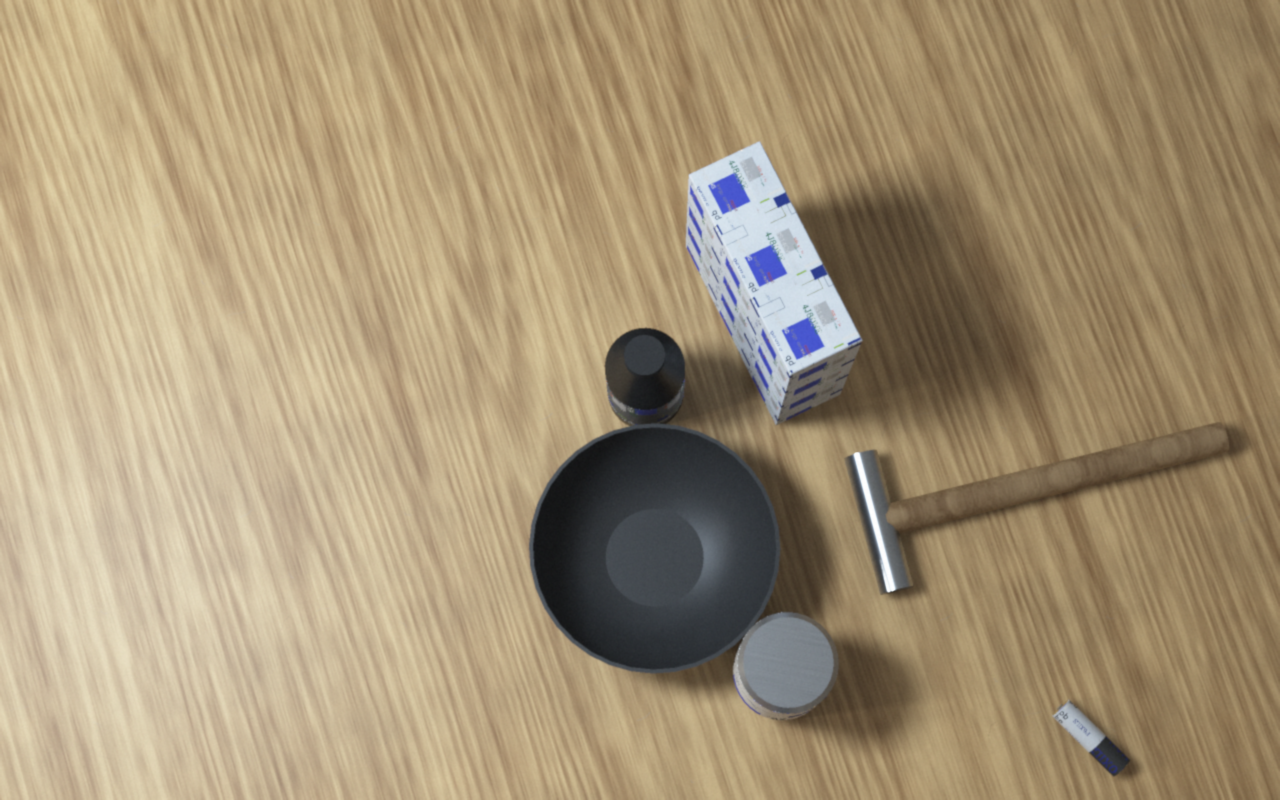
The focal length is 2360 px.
the depth at the point at (982, 491) in feet? Digits only.
=> 6.0
The bowl at pixel (654, 548) — depth in feet? Digits only.
=> 6.1
Camera distance of the can at pixel (785, 666) in feet? Digits only.
=> 5.6
For this image, is the battery at pixel (1091, 738) less than 14 feet away from the camera?
=> Yes
the point at (1074, 725) further than 9.3 feet from cam
=> No
